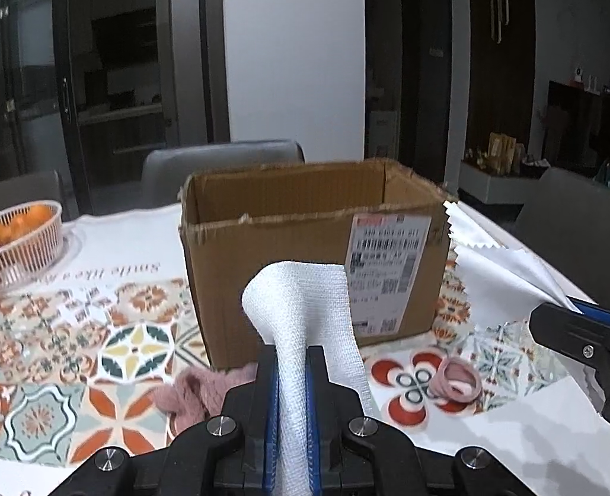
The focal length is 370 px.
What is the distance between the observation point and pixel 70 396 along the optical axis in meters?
0.28

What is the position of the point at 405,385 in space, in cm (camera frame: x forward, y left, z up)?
(30.8, -9.3, -12.4)

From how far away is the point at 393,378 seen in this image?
317mm

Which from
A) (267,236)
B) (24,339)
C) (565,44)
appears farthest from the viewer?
(565,44)

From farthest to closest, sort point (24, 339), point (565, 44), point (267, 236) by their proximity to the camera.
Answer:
point (565, 44) → point (24, 339) → point (267, 236)

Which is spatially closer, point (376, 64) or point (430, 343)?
point (430, 343)

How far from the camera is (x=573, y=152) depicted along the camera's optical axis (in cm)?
245.6

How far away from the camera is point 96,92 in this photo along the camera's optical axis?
303.4cm

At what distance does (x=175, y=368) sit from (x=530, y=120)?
3.13m

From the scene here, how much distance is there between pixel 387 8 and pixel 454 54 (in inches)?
48.51

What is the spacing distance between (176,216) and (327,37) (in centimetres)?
111.0

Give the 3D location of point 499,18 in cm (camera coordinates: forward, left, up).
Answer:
(197.4, -141.4, 167.0)

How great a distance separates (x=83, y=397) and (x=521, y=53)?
3.15 meters

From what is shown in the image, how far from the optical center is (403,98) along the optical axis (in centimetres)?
343.4

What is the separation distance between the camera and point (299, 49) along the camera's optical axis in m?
1.34

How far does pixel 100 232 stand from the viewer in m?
0.62

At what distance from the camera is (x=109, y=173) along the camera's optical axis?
3092 millimetres

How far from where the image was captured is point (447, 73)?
257.8 cm

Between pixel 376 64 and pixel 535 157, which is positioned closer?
pixel 535 157

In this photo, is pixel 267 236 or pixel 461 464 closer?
pixel 461 464

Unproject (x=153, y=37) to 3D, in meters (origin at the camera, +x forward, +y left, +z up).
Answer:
(2.860, 1.425, 2.037)

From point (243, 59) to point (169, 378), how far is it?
135.2 cm

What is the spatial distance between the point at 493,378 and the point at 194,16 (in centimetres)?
164.3
